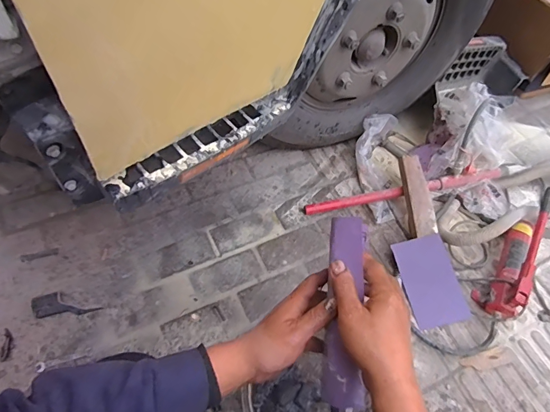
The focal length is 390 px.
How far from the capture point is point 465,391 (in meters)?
0.905

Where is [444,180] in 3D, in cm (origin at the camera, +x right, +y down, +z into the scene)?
(50.8, -7.5, 115.6)

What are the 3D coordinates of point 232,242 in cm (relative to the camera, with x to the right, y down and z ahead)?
(-11.6, 10.1, 106.4)

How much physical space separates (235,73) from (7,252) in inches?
33.34

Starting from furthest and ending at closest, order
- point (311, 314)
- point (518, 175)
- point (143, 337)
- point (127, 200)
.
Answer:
1. point (518, 175)
2. point (143, 337)
3. point (127, 200)
4. point (311, 314)

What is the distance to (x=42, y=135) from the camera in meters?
0.472

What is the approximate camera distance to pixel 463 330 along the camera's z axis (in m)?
0.974

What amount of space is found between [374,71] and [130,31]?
75.9cm

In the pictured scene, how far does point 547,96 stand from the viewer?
151.2 centimetres

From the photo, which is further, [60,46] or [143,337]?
[143,337]

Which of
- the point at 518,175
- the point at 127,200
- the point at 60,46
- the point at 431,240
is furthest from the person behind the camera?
the point at 518,175

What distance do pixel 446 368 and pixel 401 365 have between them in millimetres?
656

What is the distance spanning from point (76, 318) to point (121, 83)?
0.700 m

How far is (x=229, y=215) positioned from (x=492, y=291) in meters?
0.722

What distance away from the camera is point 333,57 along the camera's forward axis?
0.930 meters

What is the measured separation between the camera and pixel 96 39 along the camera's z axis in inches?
15.82

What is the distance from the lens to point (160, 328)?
3.055ft

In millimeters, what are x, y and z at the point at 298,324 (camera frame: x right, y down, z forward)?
(28, 141, 457)

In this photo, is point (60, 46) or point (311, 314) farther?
point (311, 314)

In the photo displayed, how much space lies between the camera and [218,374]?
438 mm

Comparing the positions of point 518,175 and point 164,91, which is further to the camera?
point 518,175

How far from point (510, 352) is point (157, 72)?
1.009 meters

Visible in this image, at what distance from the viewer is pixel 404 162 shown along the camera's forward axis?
1113 millimetres
